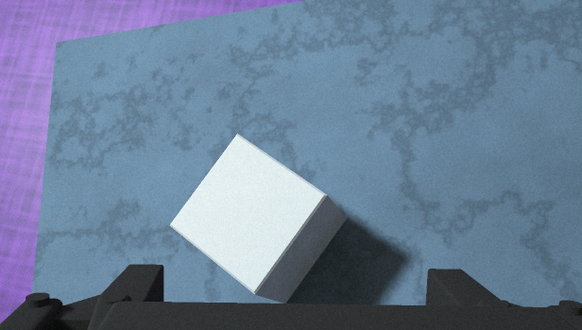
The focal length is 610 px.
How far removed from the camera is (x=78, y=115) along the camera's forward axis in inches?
12.48

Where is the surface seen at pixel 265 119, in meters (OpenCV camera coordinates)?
(-0.012, -0.021, 0.290)

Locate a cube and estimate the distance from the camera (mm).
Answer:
(259, 220), 228 mm

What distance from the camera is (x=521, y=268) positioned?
24.4 cm

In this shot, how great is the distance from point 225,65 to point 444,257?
0.139 metres

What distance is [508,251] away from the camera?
0.246 m

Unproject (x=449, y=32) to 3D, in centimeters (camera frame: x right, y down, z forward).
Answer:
(7.1, -5.9, 27.9)

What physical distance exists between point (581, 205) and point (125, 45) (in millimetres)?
230

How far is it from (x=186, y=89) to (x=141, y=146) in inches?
1.43

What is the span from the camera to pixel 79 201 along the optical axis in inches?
11.89

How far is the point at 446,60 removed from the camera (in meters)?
0.276

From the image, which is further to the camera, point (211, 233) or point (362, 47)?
point (362, 47)

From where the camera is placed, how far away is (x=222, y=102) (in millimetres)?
298

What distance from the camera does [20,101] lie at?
33.0 centimetres

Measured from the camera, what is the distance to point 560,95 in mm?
259

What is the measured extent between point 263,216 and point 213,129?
80 mm
